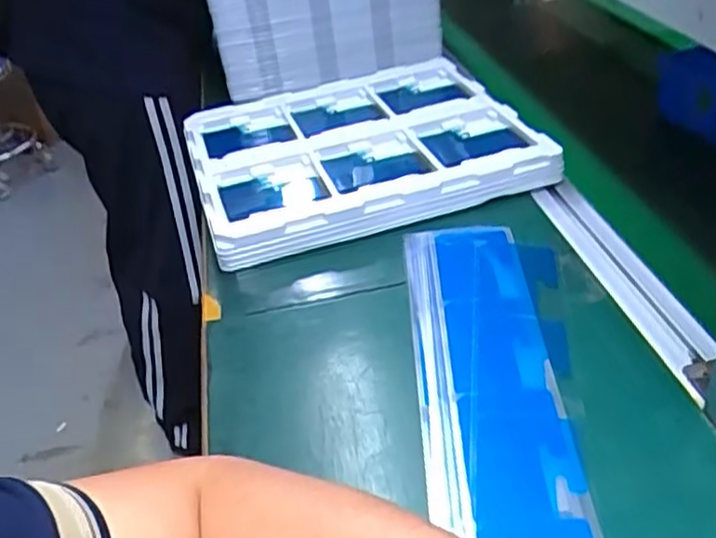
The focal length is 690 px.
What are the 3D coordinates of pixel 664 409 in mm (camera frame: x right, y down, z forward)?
(181, 83, 409)

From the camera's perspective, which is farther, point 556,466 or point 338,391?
point 338,391

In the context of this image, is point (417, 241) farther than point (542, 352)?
Yes

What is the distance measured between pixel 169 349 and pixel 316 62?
0.711 meters

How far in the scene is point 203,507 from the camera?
30.5 centimetres

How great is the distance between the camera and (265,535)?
0.287 metres

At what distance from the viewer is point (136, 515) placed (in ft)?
0.955

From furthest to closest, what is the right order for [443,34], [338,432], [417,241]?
[443,34]
[417,241]
[338,432]

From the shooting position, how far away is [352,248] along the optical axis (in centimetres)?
58.7

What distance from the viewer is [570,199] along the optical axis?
23.70 inches

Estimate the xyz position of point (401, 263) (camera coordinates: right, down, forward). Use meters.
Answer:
(0.034, -0.004, 0.541)

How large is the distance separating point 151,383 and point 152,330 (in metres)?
0.113

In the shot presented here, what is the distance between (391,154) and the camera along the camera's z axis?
0.659 meters

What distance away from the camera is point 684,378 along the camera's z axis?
16.75 inches

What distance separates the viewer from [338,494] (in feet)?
0.973

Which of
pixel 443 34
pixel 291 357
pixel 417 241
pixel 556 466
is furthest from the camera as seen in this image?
pixel 443 34

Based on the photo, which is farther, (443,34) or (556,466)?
(443,34)

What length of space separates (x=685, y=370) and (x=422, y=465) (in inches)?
6.85

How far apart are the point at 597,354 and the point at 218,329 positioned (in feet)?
0.883

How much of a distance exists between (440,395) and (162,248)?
2.876 feet

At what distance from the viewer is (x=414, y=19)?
76.4 centimetres

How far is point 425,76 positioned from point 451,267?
295 mm

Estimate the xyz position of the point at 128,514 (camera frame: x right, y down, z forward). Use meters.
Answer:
(-0.096, 0.103, 0.290)
